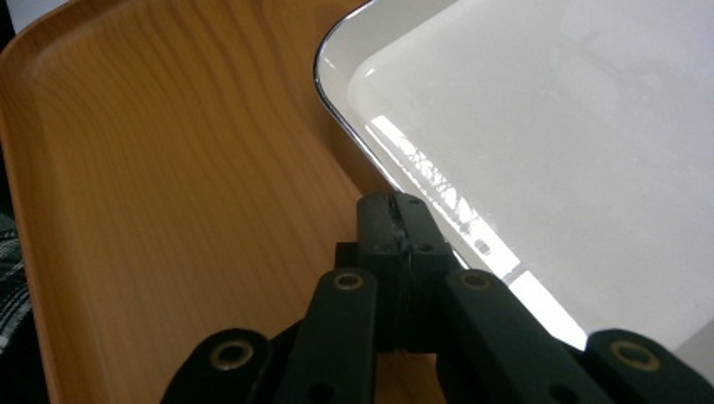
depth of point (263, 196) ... 13.4 centimeters
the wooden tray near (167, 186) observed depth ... 14.3 centimeters
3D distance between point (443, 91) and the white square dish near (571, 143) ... 4.8 centimeters
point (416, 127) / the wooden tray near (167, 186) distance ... 9.9 centimeters
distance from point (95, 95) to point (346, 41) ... 12.5 centimeters
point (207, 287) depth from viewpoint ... 12.4 centimeters
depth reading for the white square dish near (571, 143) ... 12.1 centimeters
